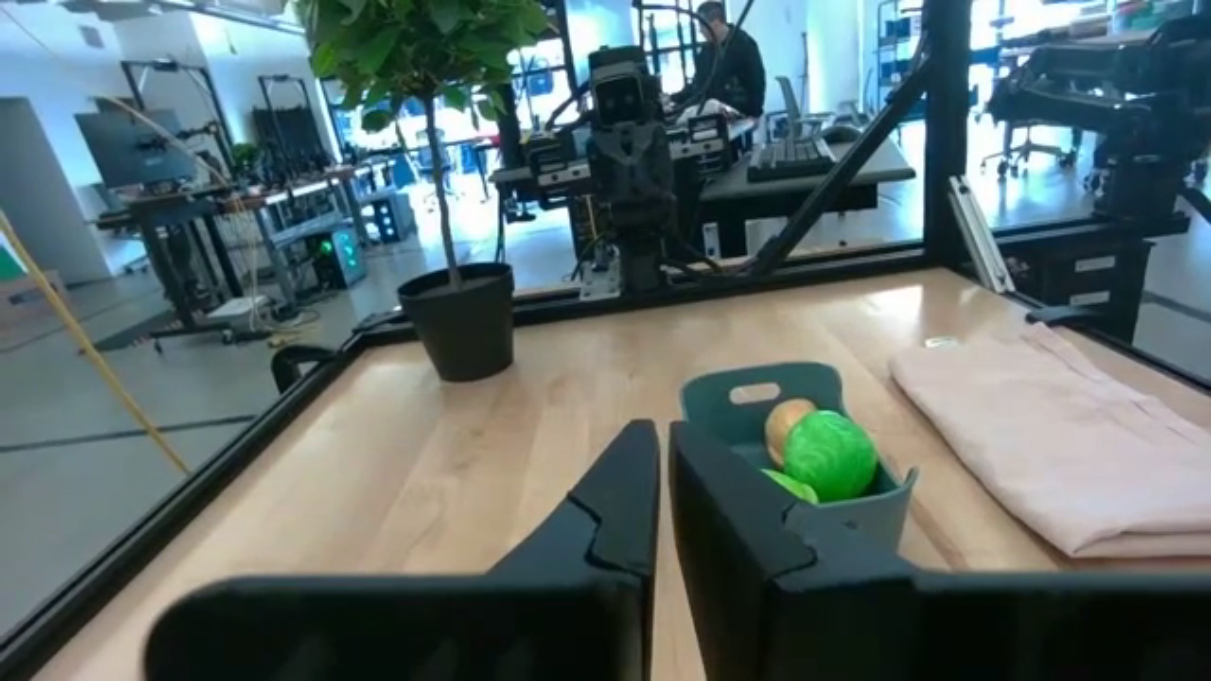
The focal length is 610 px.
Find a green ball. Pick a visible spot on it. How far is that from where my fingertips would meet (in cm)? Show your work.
Where the fingertips would meet: at (667, 453), depth ≈ 11.0 cm
Green ball: at (829, 447), depth ≈ 33.2 cm
Forward = object depth − fingertip depth = 33.2 − 11.0 = 22.2 cm
Right of the fingertips ≈ 10.9 cm
Down from the fingertips ≈ 3.6 cm
Distance = √(forward² + right² + down²) = √(22.2² + 10.9² + 3.6²) = 25.0 cm
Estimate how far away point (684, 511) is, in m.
0.091
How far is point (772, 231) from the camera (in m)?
1.126
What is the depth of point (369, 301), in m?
4.310
